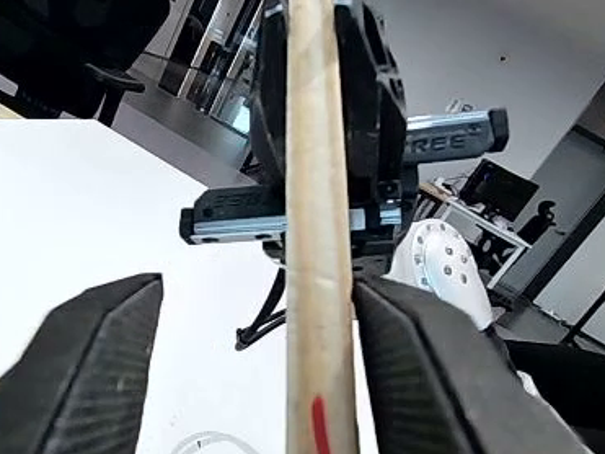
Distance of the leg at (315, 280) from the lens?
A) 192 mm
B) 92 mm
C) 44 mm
B) 92 mm
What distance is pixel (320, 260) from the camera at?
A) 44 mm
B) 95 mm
B) 95 mm
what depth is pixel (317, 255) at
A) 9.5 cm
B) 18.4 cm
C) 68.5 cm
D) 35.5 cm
A) 9.5 cm
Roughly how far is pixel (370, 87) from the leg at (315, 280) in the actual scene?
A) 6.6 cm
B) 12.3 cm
A) 6.6 cm
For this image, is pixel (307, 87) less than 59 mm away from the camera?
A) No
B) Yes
A) No
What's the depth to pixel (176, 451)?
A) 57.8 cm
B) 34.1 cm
B) 34.1 cm
